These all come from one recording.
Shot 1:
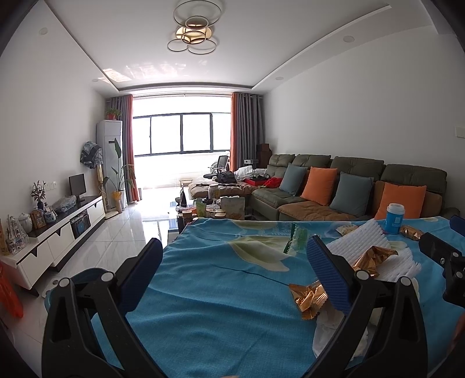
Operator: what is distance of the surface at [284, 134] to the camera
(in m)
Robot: ~3.03 metres
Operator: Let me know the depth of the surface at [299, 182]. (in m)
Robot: ~2.12 metres
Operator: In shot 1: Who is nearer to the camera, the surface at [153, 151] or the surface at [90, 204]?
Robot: The surface at [90, 204]
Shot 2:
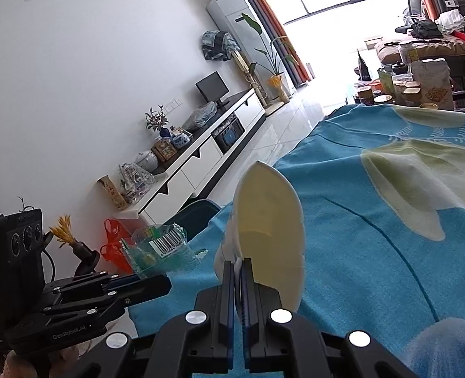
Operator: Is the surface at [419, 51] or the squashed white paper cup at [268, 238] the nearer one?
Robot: The squashed white paper cup at [268, 238]
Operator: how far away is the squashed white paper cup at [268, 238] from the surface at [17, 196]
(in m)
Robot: ~1.58 metres
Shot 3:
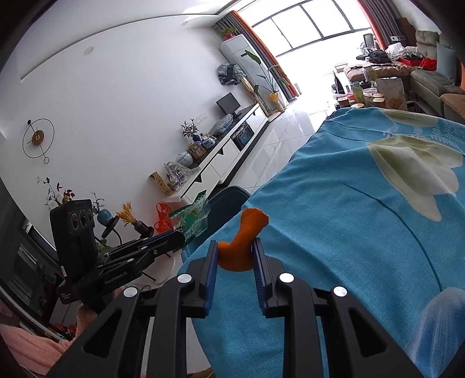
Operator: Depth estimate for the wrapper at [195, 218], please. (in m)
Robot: ~0.20 metres
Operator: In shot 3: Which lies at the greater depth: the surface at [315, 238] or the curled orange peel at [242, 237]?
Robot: The surface at [315, 238]
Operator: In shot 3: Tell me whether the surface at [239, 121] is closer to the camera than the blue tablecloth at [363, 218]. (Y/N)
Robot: N
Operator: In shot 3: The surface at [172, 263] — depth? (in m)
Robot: ~1.49 metres
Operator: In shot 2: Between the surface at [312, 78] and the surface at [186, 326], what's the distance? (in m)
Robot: ~3.84 metres
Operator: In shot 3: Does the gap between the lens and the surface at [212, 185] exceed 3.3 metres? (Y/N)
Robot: N
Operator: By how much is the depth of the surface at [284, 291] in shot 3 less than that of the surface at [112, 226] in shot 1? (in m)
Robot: 1.95 metres
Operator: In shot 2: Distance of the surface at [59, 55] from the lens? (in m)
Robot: ~1.42 metres
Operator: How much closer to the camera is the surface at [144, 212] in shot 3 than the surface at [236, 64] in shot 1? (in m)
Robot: 0.84 metres
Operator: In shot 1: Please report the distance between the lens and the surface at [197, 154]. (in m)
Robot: ~4.62 metres
